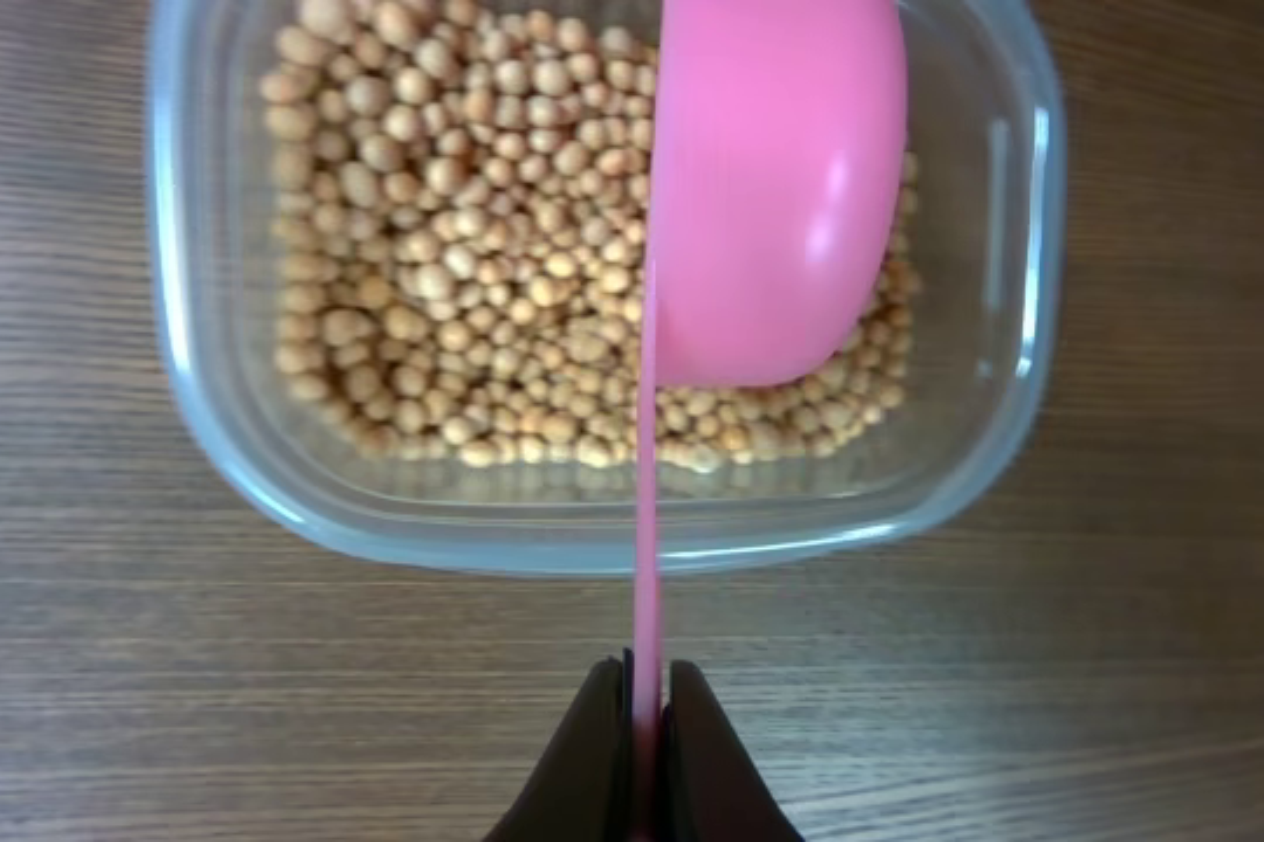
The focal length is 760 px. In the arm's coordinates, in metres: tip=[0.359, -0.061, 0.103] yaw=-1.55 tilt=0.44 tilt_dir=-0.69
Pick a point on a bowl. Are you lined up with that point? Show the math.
Bowl: pixel (523, 518)
Where the gripper would land: (572, 587)
Error right in the picture ≈ -0.008 m
Error up in the picture ≈ 0.012 m
Picture right, in the arm's axes = (cos(yaw), sin(yaw)) = (cos(-1.55), sin(-1.55)) = (0.021, -1.000)
Picture up, in the arm's axes = (-sin(yaw), cos(yaw)) = (1.000, 0.021)
Move = error right · picture right + error up · picture up = -0.008 · (0.021, -1.000) + 0.012 · (1.000, 0.021) = (0.012, 0.008) m
Goal = tip + move = (0.359, -0.061) + (0.012, 0.008) = (0.371, -0.053) m
Distance to move = √(0.012² + 0.008²) = 0.014 m
Lined up (within 0.02 m)? 0.014 < 0.02, so yes
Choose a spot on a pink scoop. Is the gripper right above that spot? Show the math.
Pink scoop: pixel (782, 68)
Where the gripper would land: (572, 587)
Error right in the picture ≈ 0.024 m
Error up in the picture ≈ 0.083 m
Picture right, in the arm's axes = (cos(yaw), sin(yaw)) = (cos(-1.55), sin(-1.55)) = (0.021, -1.000)
Picture up, in the arm's axes = (-sin(yaw), cos(yaw)) = (1.000, 0.021)
Move = error right · picture right + error up · picture up = 0.024 · (0.021, -1.000) + 0.083 · (1.000, 0.021) = (0.084, -0.022) m
Goal = tip + move = (0.359, -0.061) + (0.084, -0.022) = (0.443, -0.083) m
Distance to move = √(0.084² + (-0.022)²) = 0.087 m
Lined up (within 0.02 m)? 0.087 ≥ 0.02, so no
